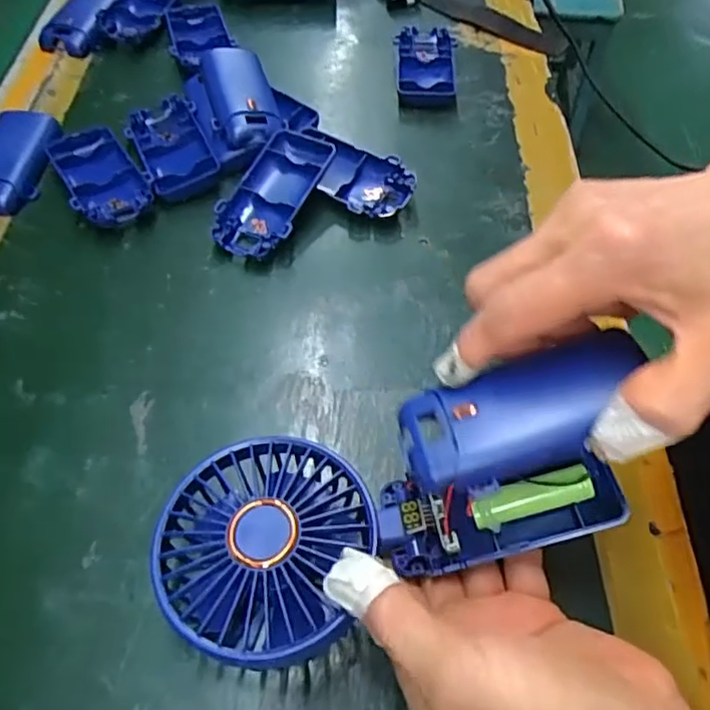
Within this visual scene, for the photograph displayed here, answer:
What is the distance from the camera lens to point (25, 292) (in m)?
0.357

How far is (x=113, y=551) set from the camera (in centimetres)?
27.4

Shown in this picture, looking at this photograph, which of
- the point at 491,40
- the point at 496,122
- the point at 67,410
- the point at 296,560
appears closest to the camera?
the point at 296,560

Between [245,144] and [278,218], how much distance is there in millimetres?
61

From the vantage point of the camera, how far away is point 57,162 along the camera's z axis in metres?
0.411

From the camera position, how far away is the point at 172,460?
29.6 cm

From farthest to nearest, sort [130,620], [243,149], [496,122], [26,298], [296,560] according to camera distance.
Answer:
1. [496,122]
2. [243,149]
3. [26,298]
4. [130,620]
5. [296,560]

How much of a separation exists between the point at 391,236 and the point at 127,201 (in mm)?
174

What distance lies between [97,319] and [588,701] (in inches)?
11.77

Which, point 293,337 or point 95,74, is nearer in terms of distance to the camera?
point 293,337

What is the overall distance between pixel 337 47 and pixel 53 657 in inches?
19.18

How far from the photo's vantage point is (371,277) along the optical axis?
36.9cm

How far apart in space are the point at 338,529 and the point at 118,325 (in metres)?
0.187

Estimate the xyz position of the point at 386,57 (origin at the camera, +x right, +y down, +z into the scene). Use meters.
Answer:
(0.026, -0.248, 0.510)

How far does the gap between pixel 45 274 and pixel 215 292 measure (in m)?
0.102

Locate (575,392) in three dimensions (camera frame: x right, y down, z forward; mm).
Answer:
(78, 13, 218)

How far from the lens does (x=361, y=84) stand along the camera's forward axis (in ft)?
1.619

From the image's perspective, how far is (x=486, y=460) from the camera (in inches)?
8.46

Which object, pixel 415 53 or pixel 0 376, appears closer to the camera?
pixel 0 376

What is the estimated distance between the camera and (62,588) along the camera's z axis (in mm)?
263

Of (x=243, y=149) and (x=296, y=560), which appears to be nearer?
(x=296, y=560)

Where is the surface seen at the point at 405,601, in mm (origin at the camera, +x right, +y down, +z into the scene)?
(17, 80, 200)

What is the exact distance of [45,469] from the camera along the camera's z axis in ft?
0.966
